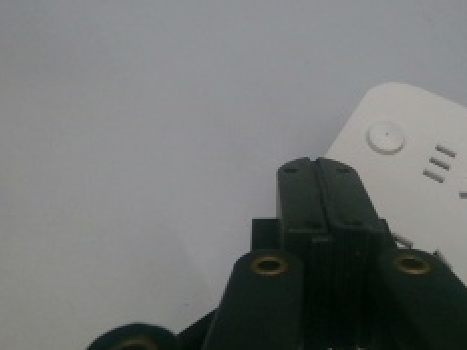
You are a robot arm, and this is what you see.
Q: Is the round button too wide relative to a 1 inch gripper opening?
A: No.
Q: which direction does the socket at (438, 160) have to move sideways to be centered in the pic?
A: Left.
